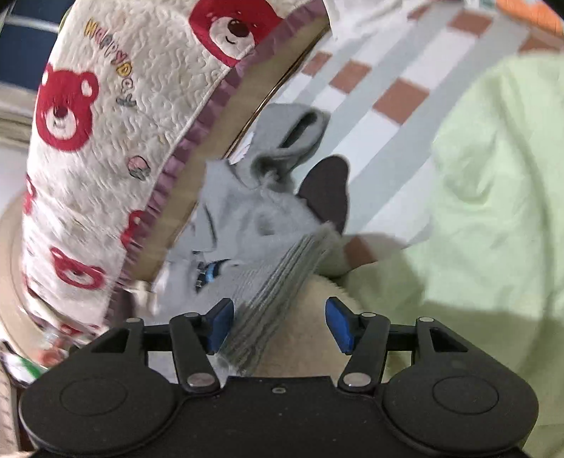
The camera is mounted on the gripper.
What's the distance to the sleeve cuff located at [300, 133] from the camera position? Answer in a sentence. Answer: Looking through the camera, the sleeve cuff located at [300, 133] is about 0.433 meters away.
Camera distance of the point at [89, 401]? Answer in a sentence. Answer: The camera sees the point at [89, 401] at a depth of 0.037 meters.
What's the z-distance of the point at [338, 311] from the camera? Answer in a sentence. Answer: The z-distance from the camera to the point at [338, 311] is 0.105 meters.
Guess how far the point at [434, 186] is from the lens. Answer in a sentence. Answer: The depth of the point at [434, 186] is 0.235 meters.
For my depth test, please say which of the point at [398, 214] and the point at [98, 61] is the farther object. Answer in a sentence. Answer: Between the point at [98, 61] and the point at [398, 214], the one that lies farther from the camera is the point at [98, 61].
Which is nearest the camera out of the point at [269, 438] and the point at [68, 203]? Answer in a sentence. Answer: Weighing the point at [269, 438] against the point at [68, 203] for camera distance, the nearer is the point at [269, 438].
